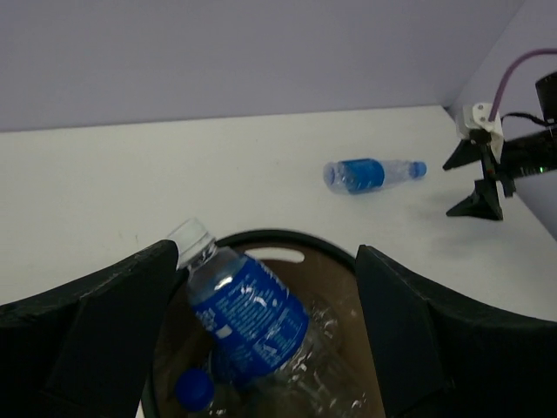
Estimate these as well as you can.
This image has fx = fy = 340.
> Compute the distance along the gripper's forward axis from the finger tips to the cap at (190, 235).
54 millimetres
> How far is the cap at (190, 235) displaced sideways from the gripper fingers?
55 millimetres left
